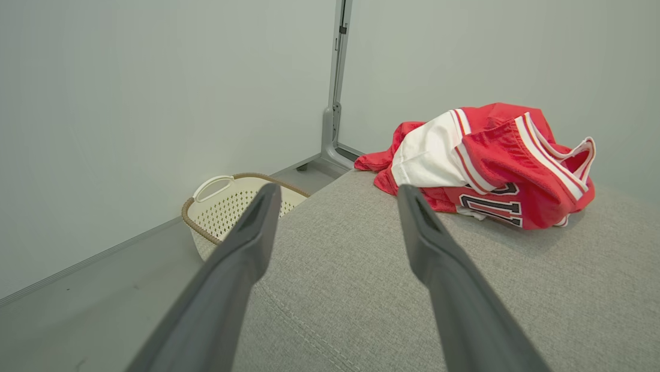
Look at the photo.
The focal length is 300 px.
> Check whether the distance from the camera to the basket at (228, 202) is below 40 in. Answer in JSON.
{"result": true}
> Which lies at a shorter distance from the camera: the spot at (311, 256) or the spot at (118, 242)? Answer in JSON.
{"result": "spot at (311, 256)"}
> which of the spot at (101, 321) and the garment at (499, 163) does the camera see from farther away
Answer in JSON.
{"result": "spot at (101, 321)"}
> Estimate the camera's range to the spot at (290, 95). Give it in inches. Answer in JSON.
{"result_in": 33}
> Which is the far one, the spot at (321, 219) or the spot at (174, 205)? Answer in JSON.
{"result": "spot at (174, 205)"}
